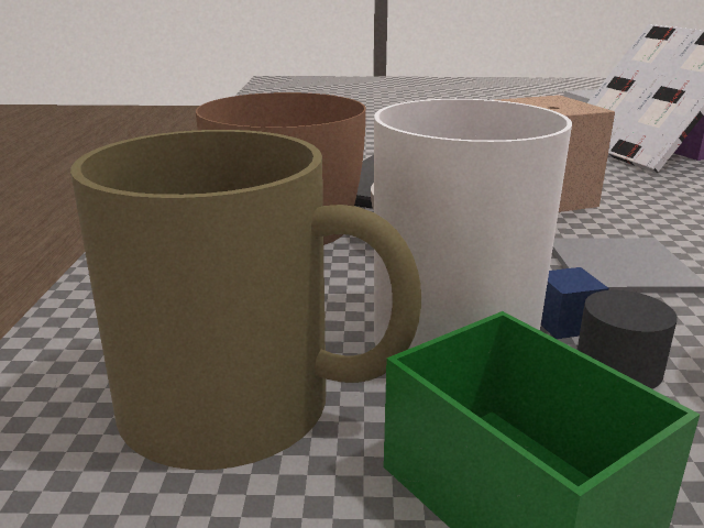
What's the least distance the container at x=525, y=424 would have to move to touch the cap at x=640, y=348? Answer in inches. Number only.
1.9

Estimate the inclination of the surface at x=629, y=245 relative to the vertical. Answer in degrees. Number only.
90

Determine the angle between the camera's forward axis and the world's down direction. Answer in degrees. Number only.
65

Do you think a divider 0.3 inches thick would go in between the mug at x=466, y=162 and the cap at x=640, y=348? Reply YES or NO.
YES.

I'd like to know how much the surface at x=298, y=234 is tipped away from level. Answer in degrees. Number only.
90

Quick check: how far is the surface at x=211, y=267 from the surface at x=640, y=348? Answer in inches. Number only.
6.8

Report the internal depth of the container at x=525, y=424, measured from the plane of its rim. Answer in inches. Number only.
1.7

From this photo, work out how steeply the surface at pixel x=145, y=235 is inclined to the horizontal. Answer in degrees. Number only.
90

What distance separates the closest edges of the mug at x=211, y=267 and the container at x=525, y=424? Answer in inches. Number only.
0.3

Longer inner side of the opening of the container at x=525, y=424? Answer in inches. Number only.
2.7

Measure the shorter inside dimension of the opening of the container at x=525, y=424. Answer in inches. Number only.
1.9

